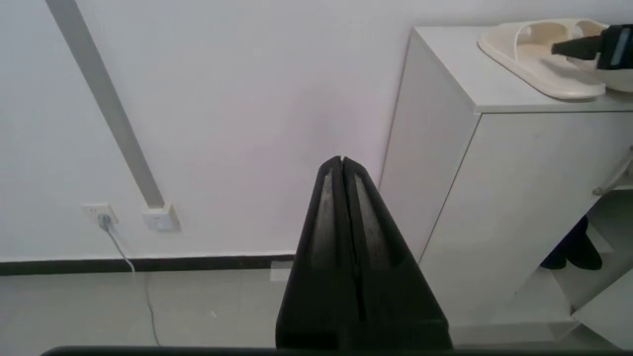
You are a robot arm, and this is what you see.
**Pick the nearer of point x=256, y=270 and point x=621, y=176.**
point x=621, y=176

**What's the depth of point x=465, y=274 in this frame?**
55.9 cm

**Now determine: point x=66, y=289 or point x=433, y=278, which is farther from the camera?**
point x=66, y=289

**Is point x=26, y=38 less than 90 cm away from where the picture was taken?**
yes

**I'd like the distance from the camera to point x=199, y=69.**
53.7 cm

